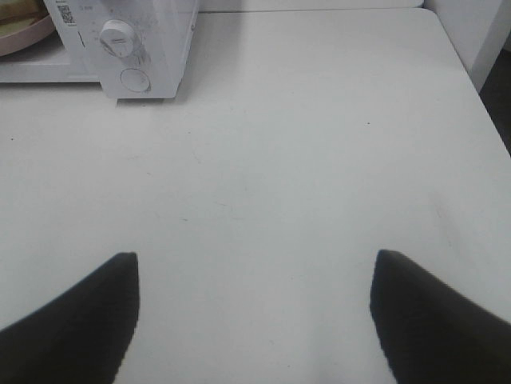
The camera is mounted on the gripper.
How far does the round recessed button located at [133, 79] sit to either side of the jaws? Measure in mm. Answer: left 144 millimeters
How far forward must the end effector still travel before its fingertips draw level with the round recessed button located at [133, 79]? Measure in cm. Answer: 41.4 centimeters
